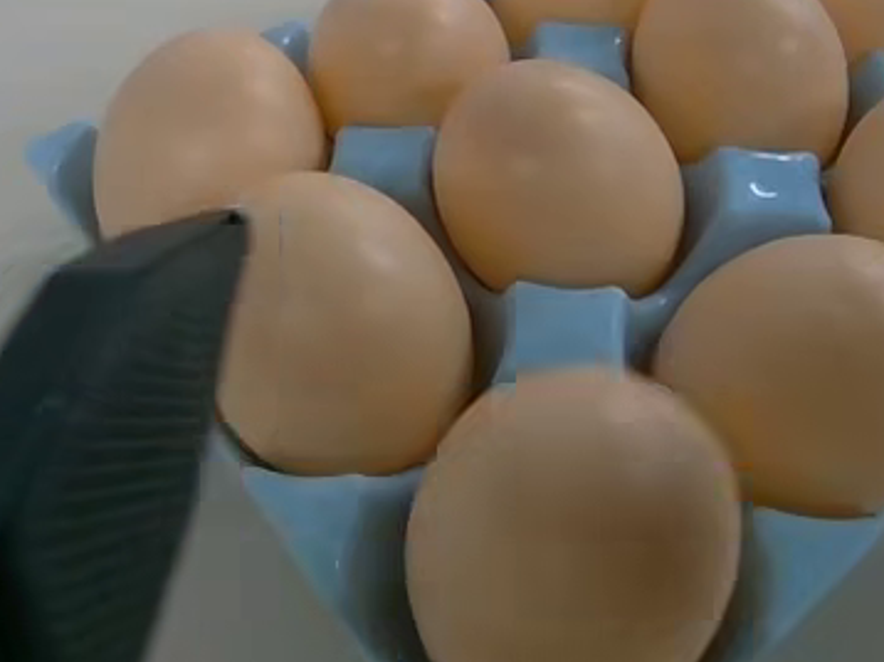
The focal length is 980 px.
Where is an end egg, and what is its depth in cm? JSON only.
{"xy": [571, 542], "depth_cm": 10.5}
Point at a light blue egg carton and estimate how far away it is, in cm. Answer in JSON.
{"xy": [566, 324], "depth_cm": 13.7}
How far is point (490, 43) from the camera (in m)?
0.179
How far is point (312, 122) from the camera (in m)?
0.169
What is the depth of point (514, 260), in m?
0.146
